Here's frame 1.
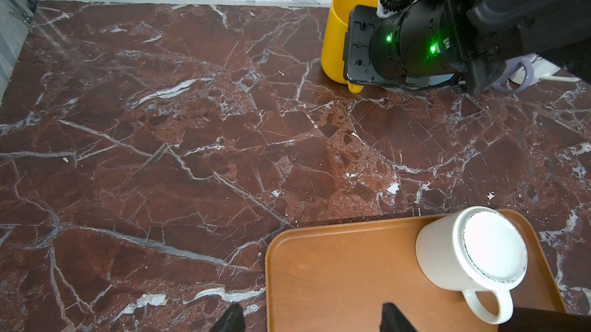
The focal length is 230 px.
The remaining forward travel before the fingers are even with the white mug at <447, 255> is 12.9 centimetres.
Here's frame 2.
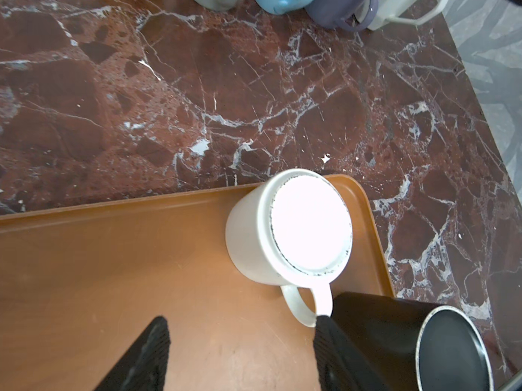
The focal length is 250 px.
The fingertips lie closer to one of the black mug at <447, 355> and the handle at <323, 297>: the handle.
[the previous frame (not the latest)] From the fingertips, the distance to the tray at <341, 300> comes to 20.8 centimetres.
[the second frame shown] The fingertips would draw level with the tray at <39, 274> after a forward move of 8.0 centimetres.
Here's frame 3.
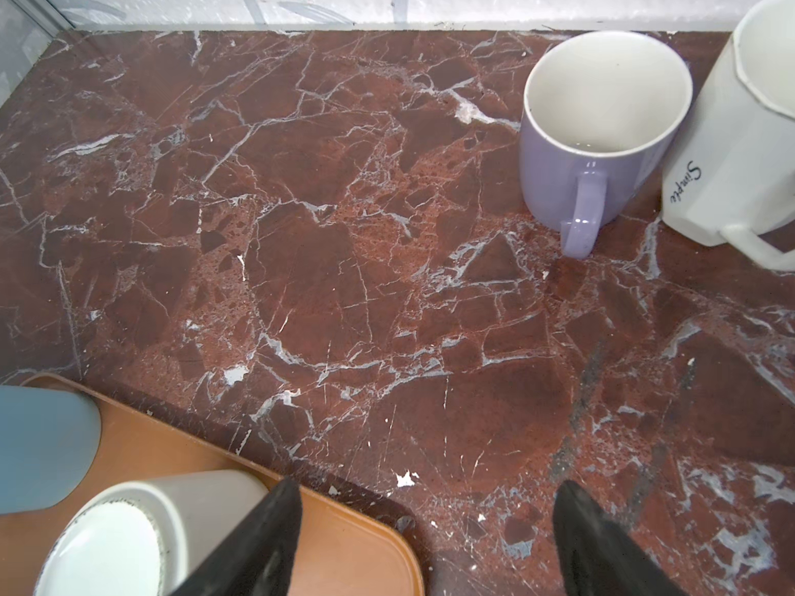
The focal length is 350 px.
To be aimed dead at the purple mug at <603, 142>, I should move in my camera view up.
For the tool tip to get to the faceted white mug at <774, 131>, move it 15.4 centimetres right, 8.0 centimetres up and 10.0 centimetres forward.
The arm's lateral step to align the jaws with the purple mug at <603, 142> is 14.1 centimetres right.
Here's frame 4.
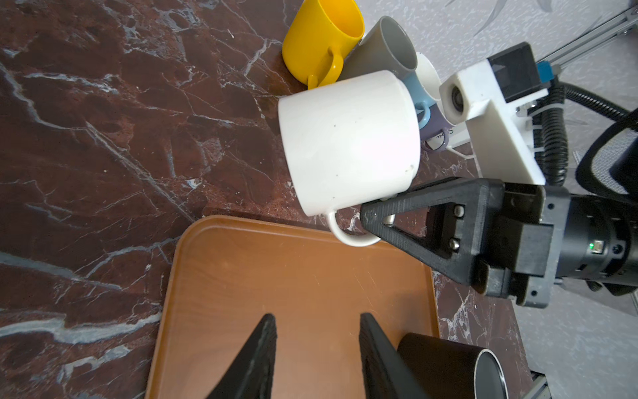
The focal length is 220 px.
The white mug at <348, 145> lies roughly 9.2 centimetres from the fingertips.
